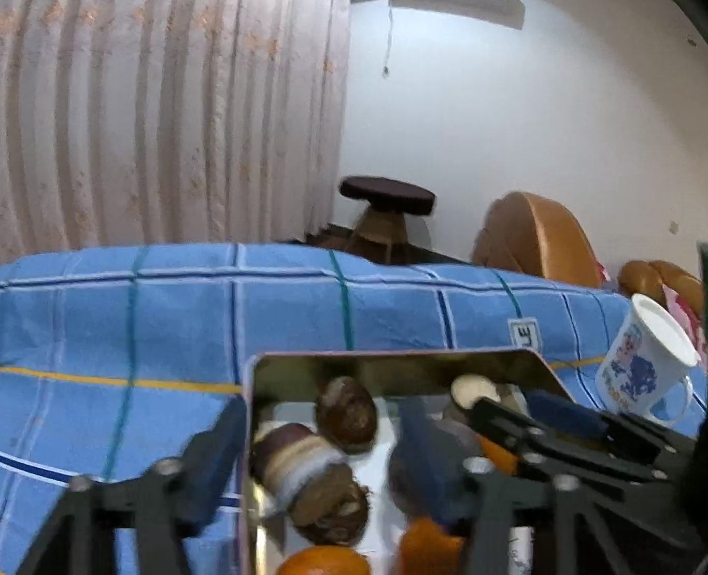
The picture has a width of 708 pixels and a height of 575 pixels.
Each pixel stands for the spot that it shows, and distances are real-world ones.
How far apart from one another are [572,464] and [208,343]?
212mm

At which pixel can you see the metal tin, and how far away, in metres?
(384,356), 0.179 metres

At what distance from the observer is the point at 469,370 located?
8.03 inches

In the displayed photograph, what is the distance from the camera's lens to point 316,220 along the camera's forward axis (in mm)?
2301

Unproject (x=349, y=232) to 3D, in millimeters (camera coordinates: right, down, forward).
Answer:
(-31, -437, 2488)

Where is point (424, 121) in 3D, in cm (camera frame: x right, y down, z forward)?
(53.3, -121.2, 205.4)

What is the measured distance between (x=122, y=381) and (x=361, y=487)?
6.73 inches

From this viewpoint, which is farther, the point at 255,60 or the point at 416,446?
the point at 255,60

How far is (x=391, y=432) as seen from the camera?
180 millimetres

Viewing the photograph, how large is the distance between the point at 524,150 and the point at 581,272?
142.9cm

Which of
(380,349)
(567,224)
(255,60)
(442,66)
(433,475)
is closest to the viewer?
(433,475)

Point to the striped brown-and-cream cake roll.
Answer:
(303,467)

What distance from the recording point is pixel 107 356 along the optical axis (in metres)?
0.173

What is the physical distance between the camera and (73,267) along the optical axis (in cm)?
18.8

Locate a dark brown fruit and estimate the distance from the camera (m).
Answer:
[346,414], 0.158 m

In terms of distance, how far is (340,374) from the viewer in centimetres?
18.1

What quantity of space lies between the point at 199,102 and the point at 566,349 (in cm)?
127.9

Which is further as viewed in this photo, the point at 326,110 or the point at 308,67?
the point at 326,110

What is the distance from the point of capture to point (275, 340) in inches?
7.97

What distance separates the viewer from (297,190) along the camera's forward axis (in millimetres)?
1926
